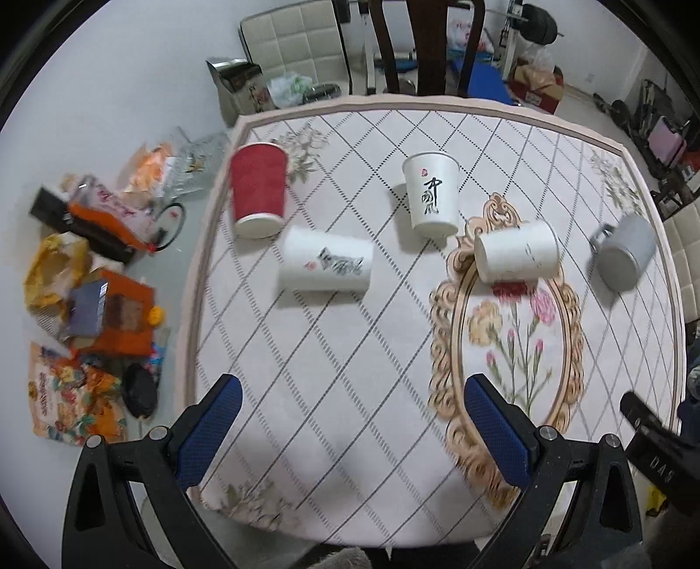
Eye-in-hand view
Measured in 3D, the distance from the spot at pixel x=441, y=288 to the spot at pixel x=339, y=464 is 23.5 cm.
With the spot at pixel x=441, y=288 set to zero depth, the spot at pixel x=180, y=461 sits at -23.7 cm.
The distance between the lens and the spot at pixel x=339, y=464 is 26.4 cm.
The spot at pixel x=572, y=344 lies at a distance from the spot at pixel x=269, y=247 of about 42.4 cm.
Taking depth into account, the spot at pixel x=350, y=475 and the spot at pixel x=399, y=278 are 23.9 cm apart.
